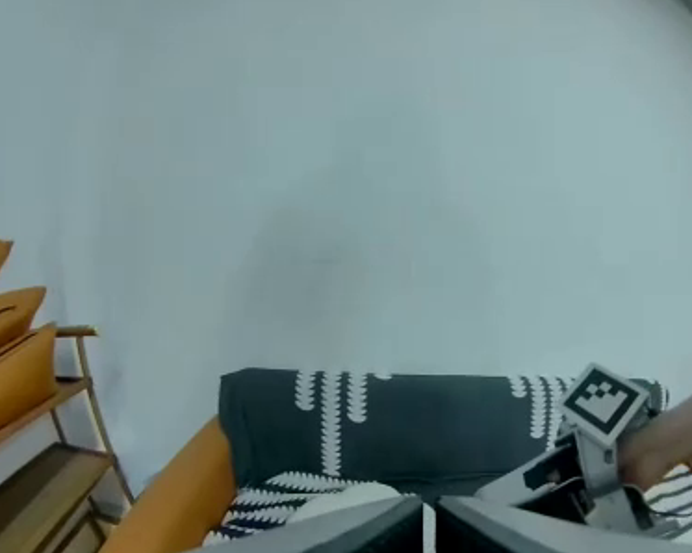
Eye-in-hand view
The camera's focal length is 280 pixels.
Q: How much distance separates the camera from the spot at (320, 284)? No need to be exact.
A: approx. 73 cm
Q: The spot at (370, 266) is how far from the camera? No need to be exact.
A: approx. 73 cm
Q: How much distance lies between the spot at (370, 266) and the spot at (574, 175), point to point? No need to be exact.
A: approx. 68 cm
Q: I'm wondering how far the spot at (314, 409) is from the spot at (320, 284). No need to be exact.
A: approx. 31 cm
Q: Please compute the straight-line distance between the spot at (470, 219) and the spot at (648, 195). No need to be exact.
A: approx. 73 cm
